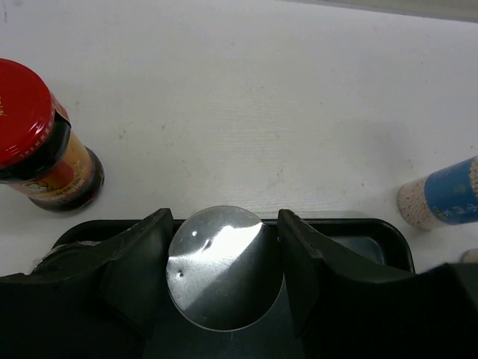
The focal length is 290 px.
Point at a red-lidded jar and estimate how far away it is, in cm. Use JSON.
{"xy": [47, 164], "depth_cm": 18.1}
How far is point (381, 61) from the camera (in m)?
0.401
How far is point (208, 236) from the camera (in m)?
0.138
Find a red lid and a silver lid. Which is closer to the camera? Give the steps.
Red lid: at (27, 111), depth ≈ 15.9 cm
Silver lid: at (225, 265), depth ≈ 13.4 cm
Depths: 13.4 < 15.9
Answer: silver lid
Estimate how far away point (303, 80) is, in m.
0.366
